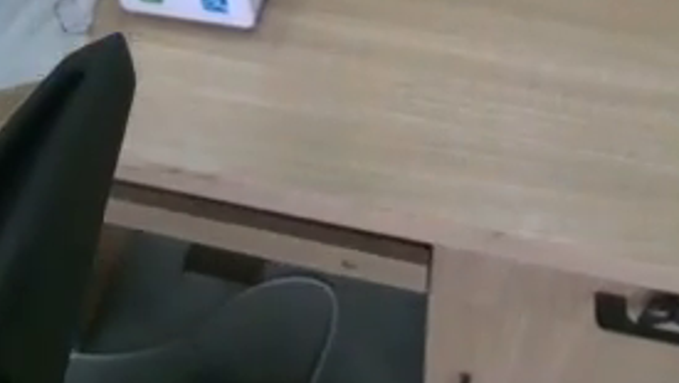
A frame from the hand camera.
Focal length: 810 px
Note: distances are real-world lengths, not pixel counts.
* **dist the spot at pixel (53, 8) to the spot at pixel (581, 176):** 34.1 centimetres
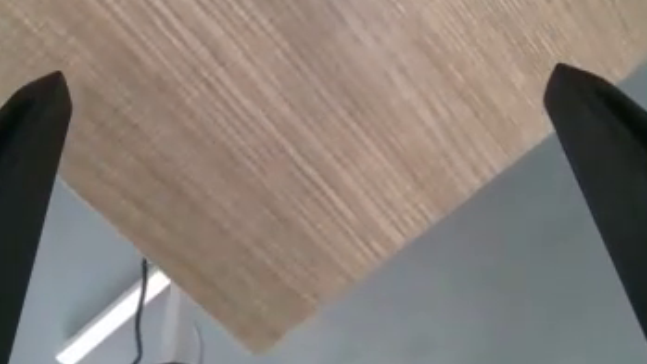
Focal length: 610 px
* **dist the spot at pixel (549, 353) to the spot at pixel (410, 177):** 125.4 centimetres
